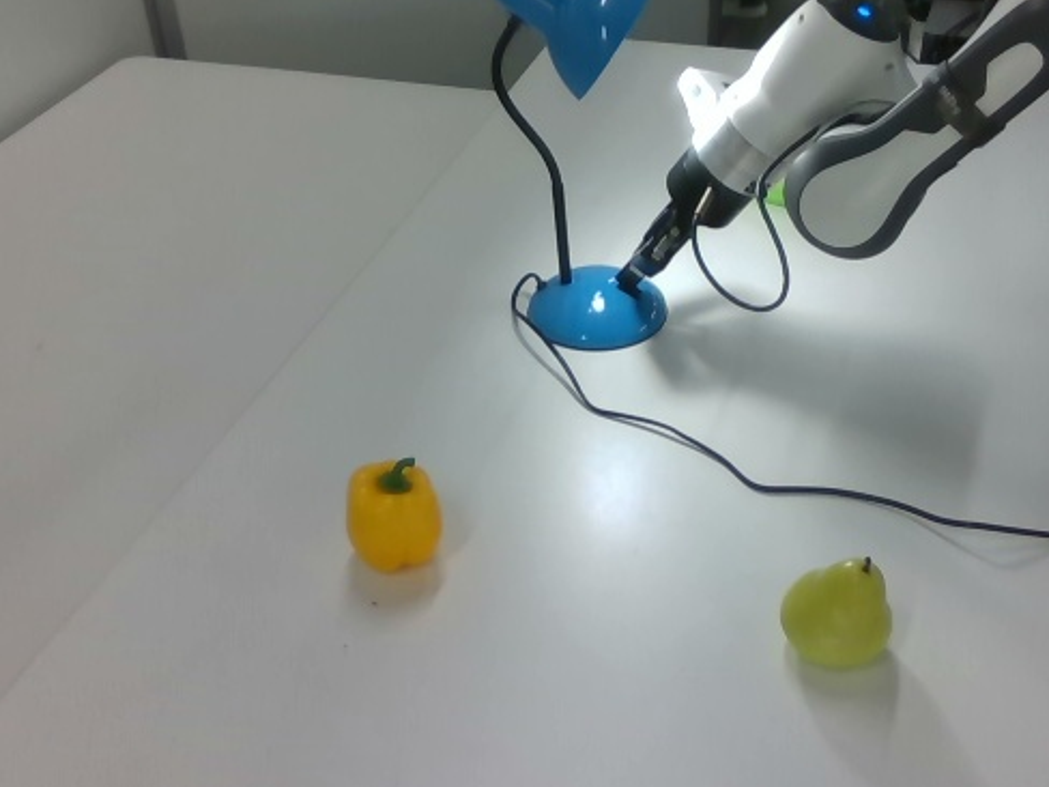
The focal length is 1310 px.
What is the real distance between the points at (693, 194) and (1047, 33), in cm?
34.5
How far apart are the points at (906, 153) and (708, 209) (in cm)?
23.0
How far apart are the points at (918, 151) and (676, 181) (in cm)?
26.1
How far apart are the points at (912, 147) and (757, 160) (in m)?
0.17
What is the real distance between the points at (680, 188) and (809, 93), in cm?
15.8
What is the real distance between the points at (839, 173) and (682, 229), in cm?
21.7
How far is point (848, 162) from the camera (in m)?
1.00
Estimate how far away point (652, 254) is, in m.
1.19
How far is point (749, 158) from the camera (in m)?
1.11
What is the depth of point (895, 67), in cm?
105.0
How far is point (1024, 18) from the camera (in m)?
0.91
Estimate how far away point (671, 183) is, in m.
1.18
